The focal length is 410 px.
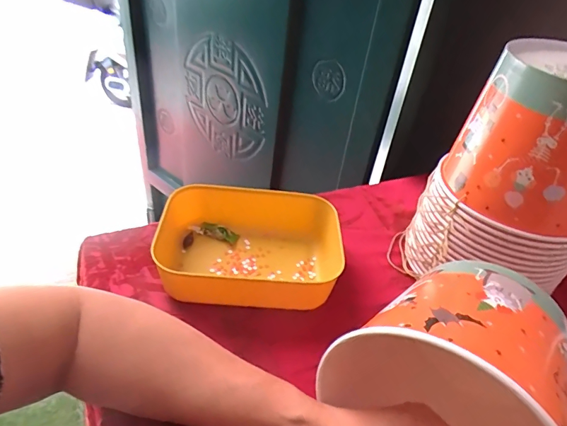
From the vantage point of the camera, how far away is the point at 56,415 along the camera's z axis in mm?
1114

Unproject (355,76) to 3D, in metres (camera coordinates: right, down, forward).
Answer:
(0.114, -0.215, 0.640)

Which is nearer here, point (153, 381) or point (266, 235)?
point (153, 381)

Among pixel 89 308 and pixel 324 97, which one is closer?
pixel 89 308

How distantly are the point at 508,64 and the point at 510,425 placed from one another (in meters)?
0.300

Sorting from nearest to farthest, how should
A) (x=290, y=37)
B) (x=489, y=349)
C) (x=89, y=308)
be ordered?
1. (x=489, y=349)
2. (x=89, y=308)
3. (x=290, y=37)

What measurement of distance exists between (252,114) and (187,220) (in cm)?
46.8

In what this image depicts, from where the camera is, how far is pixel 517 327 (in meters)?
0.259

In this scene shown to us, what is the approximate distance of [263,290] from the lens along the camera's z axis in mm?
393

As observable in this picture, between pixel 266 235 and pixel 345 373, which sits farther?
pixel 266 235

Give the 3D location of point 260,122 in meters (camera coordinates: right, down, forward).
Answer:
(-0.049, -0.192, 0.869)

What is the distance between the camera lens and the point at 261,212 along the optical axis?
50.1 cm

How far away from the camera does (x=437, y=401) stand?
0.961ft

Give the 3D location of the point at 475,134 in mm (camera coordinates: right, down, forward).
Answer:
(188, -77, 399)

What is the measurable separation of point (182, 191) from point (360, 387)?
11.68 inches

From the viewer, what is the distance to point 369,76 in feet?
2.079

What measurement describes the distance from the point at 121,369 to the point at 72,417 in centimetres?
103.2

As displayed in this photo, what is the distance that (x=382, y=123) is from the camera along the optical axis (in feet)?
2.096

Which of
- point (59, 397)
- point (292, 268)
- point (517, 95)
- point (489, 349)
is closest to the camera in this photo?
point (489, 349)

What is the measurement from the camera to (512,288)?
30.0cm

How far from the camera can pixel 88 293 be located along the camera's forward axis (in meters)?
0.330

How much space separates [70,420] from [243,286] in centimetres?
102.6

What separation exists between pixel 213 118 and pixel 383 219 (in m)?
0.557
